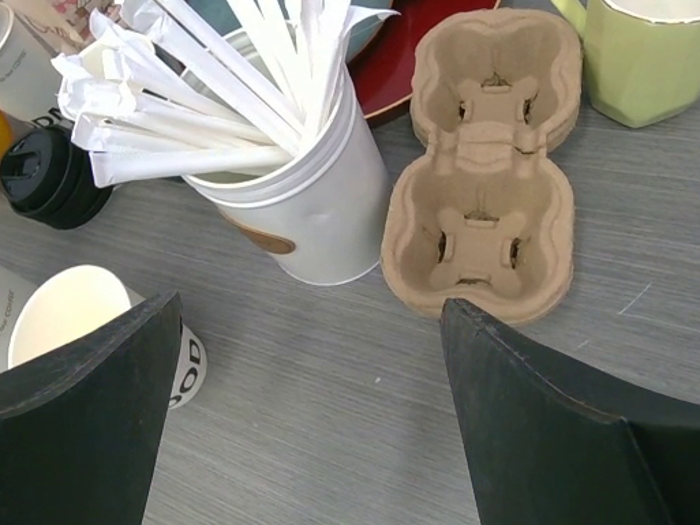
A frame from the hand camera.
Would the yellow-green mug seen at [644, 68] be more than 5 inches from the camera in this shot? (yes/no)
yes
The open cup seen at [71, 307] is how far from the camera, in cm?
32.0 centimeters
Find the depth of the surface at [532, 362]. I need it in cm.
9.7 centimeters
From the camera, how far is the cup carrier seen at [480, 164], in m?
0.327 meters
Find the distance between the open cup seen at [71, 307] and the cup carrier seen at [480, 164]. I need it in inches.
10.5 inches
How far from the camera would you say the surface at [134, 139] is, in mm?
245 millimeters
